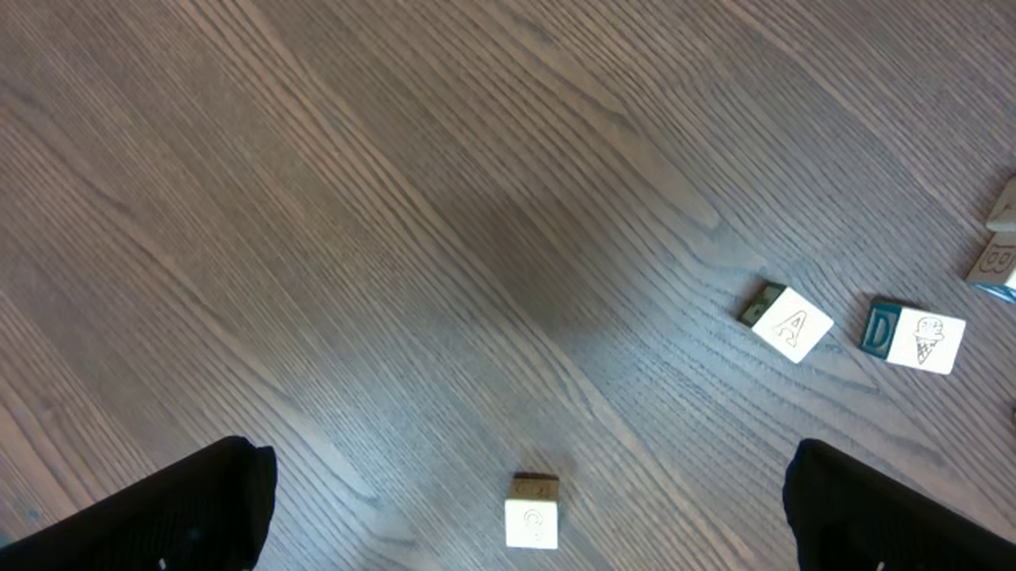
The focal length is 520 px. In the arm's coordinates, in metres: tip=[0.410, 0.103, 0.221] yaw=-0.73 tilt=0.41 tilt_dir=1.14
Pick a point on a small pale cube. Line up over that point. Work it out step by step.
Small pale cube: pixel (531, 505)
Spot straight below the gripper: (554, 318)
Offset right in the picture ≈ -0.011 m
Offset up in the picture ≈ -0.108 m
Picture right, in the arm's axes = (cos(yaw), sin(yaw)) = (cos(-0.73), sin(-0.73)) = (0.745, -0.667)
Picture up, in the arm's axes = (-sin(yaw), cos(yaw)) = (0.667, 0.745)
Move = offset right × picture right + offset up × picture up = -0.011 × (0.745, -0.667) + (-0.108) × (0.667, 0.745) = (-0.080, -0.073) m
Goal = tip + move = (0.410, 0.103) + (-0.080, -0.073) = (0.330, 0.030) m
Distance to move = √((-0.080)² + (-0.073)²) = 0.108 m
Lined up already (within 0.02 m)? 0.108 ≥ 0.02, so no
